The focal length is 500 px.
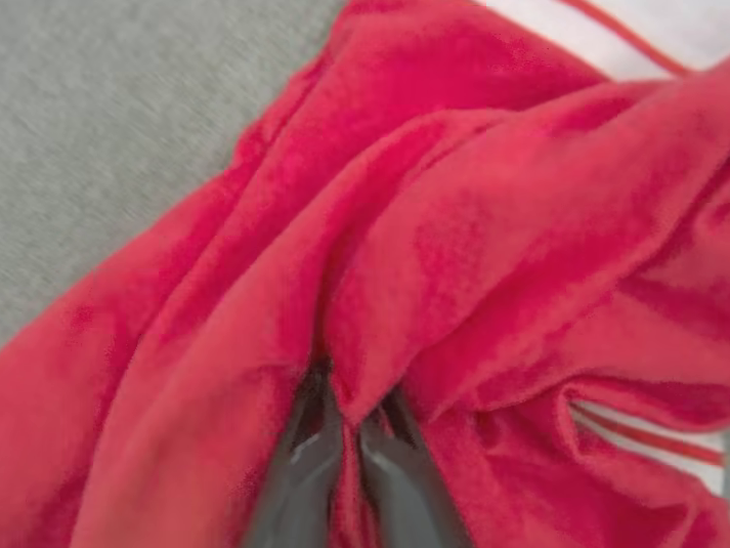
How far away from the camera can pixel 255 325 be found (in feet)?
0.319

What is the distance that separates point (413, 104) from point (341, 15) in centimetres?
3.1

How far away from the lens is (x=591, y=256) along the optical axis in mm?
106

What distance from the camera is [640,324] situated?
0.116m

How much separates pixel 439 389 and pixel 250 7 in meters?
0.113

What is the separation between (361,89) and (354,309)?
0.061 metres

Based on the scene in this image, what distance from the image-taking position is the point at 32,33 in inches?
5.82

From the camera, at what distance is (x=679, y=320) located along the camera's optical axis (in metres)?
0.118

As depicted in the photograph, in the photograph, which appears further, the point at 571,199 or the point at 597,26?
the point at 597,26

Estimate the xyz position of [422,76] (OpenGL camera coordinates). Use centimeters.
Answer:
(1.4, 5.0, -12.9)

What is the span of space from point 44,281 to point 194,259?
0.052 meters

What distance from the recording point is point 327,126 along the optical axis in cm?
12.7

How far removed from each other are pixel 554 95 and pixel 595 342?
6.2 centimetres

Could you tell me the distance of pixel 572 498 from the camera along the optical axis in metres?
0.116

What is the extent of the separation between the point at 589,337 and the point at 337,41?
0.316ft

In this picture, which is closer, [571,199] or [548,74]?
[571,199]

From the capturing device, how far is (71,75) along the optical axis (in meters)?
0.145

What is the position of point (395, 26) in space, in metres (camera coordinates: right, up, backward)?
(0.007, 0.062, -0.127)

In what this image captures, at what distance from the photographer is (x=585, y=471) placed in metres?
0.119

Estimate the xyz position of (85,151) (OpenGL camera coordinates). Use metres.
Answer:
(-0.081, 0.036, -0.144)
